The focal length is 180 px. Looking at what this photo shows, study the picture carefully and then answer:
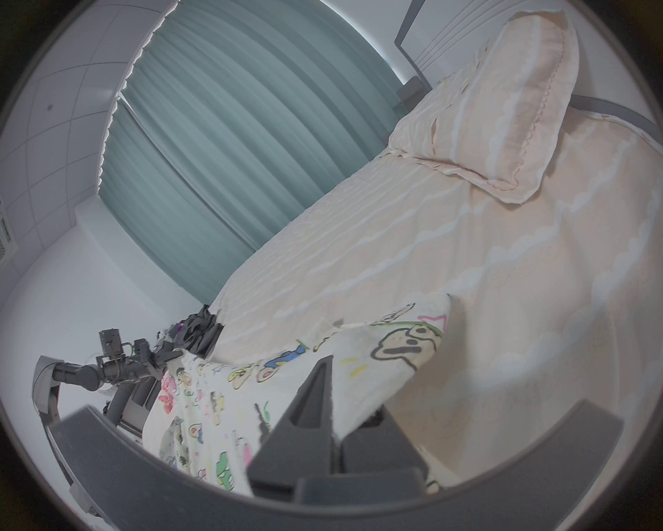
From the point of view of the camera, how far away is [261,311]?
0.377m

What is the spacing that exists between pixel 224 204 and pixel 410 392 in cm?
174.2

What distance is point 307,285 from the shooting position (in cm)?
31.1

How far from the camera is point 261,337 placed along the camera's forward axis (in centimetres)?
29.2

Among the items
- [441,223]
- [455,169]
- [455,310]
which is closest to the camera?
[455,310]

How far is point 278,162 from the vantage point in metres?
1.180

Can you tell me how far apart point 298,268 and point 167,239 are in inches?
84.26

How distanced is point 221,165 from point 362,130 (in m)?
1.126

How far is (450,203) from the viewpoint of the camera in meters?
0.194

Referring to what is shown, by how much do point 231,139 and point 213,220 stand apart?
74.6cm

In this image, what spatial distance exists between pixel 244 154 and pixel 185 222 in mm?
964

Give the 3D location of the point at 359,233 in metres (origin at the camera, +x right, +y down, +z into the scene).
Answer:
(0.051, -0.056, 0.312)

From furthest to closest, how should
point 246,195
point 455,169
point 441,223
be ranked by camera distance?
1. point 246,195
2. point 455,169
3. point 441,223

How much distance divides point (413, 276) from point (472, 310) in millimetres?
66

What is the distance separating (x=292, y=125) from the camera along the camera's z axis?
1025mm

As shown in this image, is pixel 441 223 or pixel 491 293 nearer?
pixel 491 293

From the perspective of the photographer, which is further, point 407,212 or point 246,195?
point 246,195

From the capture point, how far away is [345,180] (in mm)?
905

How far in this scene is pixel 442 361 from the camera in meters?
0.096

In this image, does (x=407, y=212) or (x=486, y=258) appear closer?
(x=486, y=258)

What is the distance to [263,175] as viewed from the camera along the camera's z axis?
4.062 feet

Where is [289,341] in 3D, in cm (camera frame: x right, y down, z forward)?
(-5.6, 10.2, 22.8)

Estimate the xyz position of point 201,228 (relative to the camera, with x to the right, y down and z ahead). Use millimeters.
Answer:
(-1287, -363, 1511)
